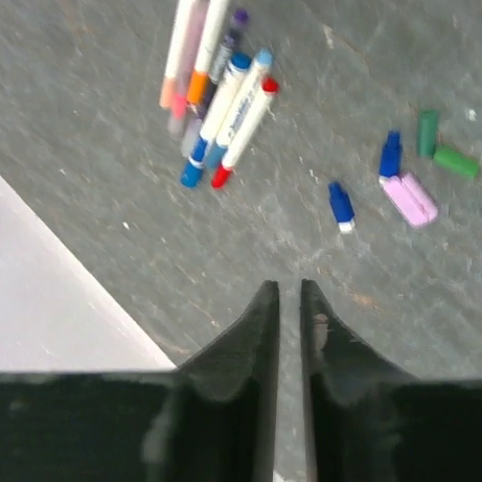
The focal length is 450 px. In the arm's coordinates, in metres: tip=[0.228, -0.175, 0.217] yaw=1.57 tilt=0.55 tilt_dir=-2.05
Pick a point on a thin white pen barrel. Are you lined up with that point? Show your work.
Thin white pen barrel: at (261, 100)
Spot straight below the gripper: (440, 94)
Gap right in the image ~ -0.128 m
Gap up in the image ~ -0.020 m
Image right, in the arm's axes = (cos(yaw), sin(yaw)) = (cos(1.57), sin(1.57)) = (0.001, 1.000)
Image up, in the arm's axes = (-sin(yaw), cos(yaw)) = (-1.000, 0.001)
Move = gap right * image right + gap up * image up = -0.128 * (0.001, 1.000) + (-0.020) * (-1.000, 0.001) = (0.020, -0.128) m
Goal = tip + move = (0.228, -0.175) + (0.020, -0.128) = (0.248, -0.303) m
Distance to move = sqrt(0.020**2 + (-0.128)**2) = 0.130 m
Lined up (within 0.02 m)? 0.130 >= 0.02, so no
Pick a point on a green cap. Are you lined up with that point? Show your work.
Green cap: at (450, 158)
Spot straight below the gripper: (440, 94)
Gap right in the image ~ 0.015 m
Gap up in the image ~ -0.038 m
Image right, in the arm's axes = (cos(yaw), sin(yaw)) = (cos(1.57), sin(1.57)) = (0.001, 1.000)
Image up, in the arm's axes = (-sin(yaw), cos(yaw)) = (-1.000, 0.001)
Move = gap right * image right + gap up * image up = 0.015 * (0.001, 1.000) + (-0.038) * (-1.000, 0.001) = (0.038, 0.015) m
Goal = tip + move = (0.228, -0.175) + (0.038, 0.015) = (0.266, -0.160) m
Distance to move = sqrt(0.038**2 + 0.015**2) = 0.041 m
Lined up (within 0.02 m)? 0.041 >= 0.02, so no
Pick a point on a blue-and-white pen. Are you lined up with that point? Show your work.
Blue-and-white pen: at (241, 63)
Spot straight below the gripper: (440, 94)
Gap right in the image ~ -0.144 m
Gap up in the image ~ 0.006 m
Image right, in the arm's axes = (cos(yaw), sin(yaw)) = (cos(1.57), sin(1.57)) = (0.001, 1.000)
Image up, in the arm's axes = (-sin(yaw), cos(yaw)) = (-1.000, 0.001)
Move = gap right * image right + gap up * image up = -0.144 * (0.001, 1.000) + 0.006 * (-1.000, 0.001) = (-0.006, -0.144) m
Goal = tip + move = (0.228, -0.175) + (-0.006, -0.144) = (0.222, -0.319) m
Distance to move = sqrt((-0.006)**2 + (-0.144)**2) = 0.144 m
Lined up (within 0.02 m)? 0.144 >= 0.02, so no
